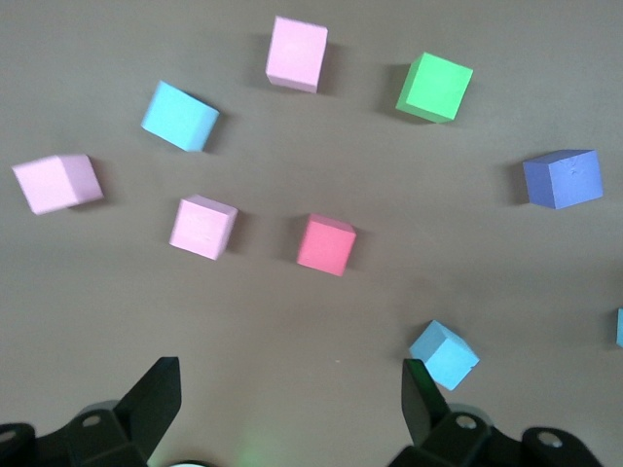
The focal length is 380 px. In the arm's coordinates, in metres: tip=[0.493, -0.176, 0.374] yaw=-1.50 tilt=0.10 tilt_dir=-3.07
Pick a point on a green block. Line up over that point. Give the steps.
Green block: at (435, 83)
Going straight down, the gripper lands at: (306, 237)
Error right in the image: about 0.154 m
Error up in the image: about 0.184 m
Image right, in the arm's axes = (cos(yaw), sin(yaw)) = (cos(-1.50), sin(-1.50)) = (0.071, -0.997)
Image up, in the arm's axes = (-sin(yaw), cos(yaw)) = (0.997, 0.071)
Move = error right * image right + error up * image up = 0.154 * (0.071, -0.997) + 0.184 * (0.997, 0.071) = (0.194, -0.140) m
Target = tip + move = (0.493, -0.176) + (0.194, -0.140) = (0.687, -0.316) m
Length of the move = sqrt(0.194^2 + (-0.140)^2) = 0.239 m
Lined up before the move (within 0.02 m)? 0.239 >= 0.02, so no
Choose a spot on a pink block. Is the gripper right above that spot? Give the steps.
Pink block: at (299, 43)
Going straight down, the gripper lands at: (306, 237)
Error right in the image: about -0.004 m
Error up in the image: about 0.229 m
Image right, in the arm's axes = (cos(yaw), sin(yaw)) = (cos(-1.50), sin(-1.50)) = (0.071, -0.997)
Image up, in the arm's axes = (-sin(yaw), cos(yaw)) = (0.997, 0.071)
Move = error right * image right + error up * image up = -0.004 * (0.071, -0.997) + 0.229 * (0.997, 0.071) = (0.228, 0.020) m
Target = tip + move = (0.493, -0.176) + (0.228, 0.020) = (0.721, -0.156) m
Length of the move = sqrt(0.228^2 + 0.020^2) = 0.229 m
Lined up (within 0.02 m)? 0.229 >= 0.02, so no
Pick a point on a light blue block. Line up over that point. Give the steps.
Light blue block: at (449, 359)
Going straight down, the gripper lands at: (306, 237)
Error right in the image: about 0.194 m
Error up in the image: about -0.177 m
Image right, in the arm's axes = (cos(yaw), sin(yaw)) = (cos(-1.50), sin(-1.50)) = (0.071, -0.997)
Image up, in the arm's axes = (-sin(yaw), cos(yaw)) = (0.997, 0.071)
Move = error right * image right + error up * image up = 0.194 * (0.071, -0.997) + (-0.177) * (0.997, 0.071) = (-0.163, -0.206) m
Target = tip + move = (0.493, -0.176) + (-0.163, -0.206) = (0.330, -0.382) m
Length of the move = sqrt((-0.163)^2 + (-0.206)^2) = 0.263 m
Lined up before the move (within 0.02 m)? 0.263 >= 0.02, so no
